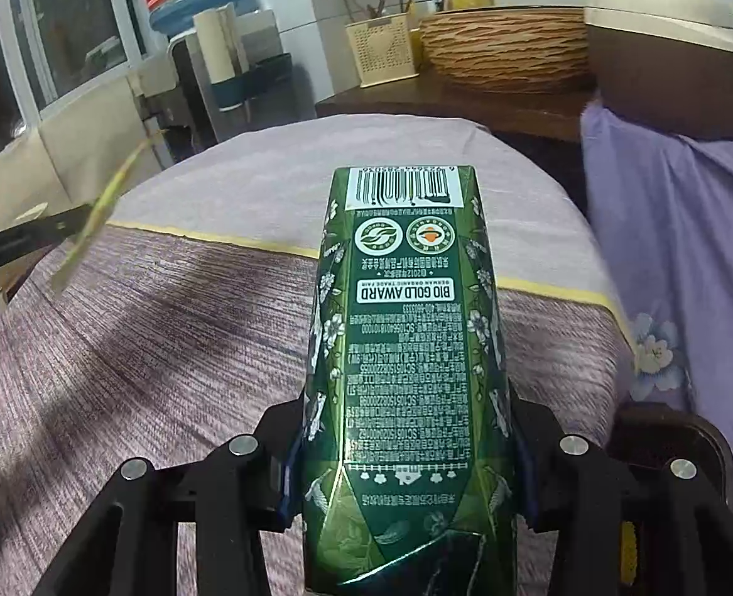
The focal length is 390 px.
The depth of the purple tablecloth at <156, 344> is 27.0 cm.
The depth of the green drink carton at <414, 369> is 8.1 cm.
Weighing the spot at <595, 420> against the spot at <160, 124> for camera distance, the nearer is the spot at <595, 420>.
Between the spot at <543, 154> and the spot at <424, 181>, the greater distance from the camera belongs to the spot at <543, 154>.
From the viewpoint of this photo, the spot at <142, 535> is 5.2 cm away.
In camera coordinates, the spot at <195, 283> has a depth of 31.9 cm.
